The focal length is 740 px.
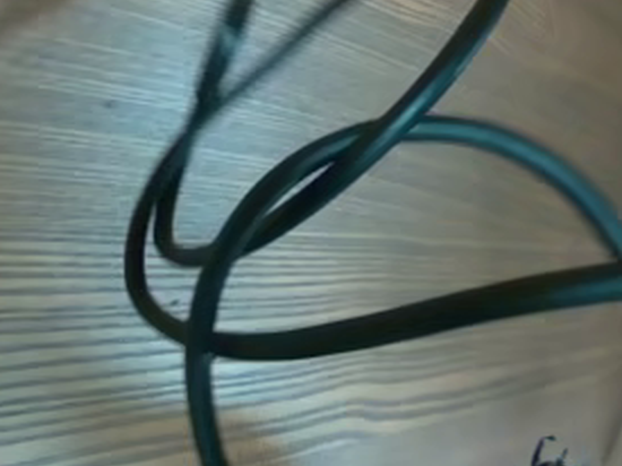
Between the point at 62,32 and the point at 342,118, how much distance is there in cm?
16.6

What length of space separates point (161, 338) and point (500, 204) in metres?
0.281

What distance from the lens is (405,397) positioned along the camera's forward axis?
53.7 cm

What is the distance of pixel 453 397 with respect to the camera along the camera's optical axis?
0.588 metres

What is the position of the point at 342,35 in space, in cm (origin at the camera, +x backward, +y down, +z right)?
(-36.3, -9.6, 1.4)

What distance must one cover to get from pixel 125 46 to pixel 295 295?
17.9 centimetres

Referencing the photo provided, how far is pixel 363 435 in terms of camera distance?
0.512 metres

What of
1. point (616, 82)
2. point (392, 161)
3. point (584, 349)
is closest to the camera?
point (392, 161)

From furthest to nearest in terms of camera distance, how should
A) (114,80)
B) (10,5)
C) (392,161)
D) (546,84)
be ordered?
(546,84)
(392,161)
(114,80)
(10,5)

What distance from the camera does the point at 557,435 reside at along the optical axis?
77.8 centimetres

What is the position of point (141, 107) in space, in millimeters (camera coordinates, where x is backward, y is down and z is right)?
(-293, -51, -70)

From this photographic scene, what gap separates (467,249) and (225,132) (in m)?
0.245

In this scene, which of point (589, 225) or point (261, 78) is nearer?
point (261, 78)

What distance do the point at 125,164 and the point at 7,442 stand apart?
0.132 m

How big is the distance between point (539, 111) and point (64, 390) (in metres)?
0.367

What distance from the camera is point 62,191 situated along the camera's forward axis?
27.9cm

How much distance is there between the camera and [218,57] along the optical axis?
12.31 inches

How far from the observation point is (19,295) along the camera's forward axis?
0.921 feet

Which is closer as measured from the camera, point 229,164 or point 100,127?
point 100,127

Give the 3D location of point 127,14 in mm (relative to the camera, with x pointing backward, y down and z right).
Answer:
(-274, -84, -70)

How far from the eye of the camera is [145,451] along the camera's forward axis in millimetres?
365

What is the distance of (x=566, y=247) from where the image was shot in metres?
0.635

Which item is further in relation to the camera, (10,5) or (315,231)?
(315,231)
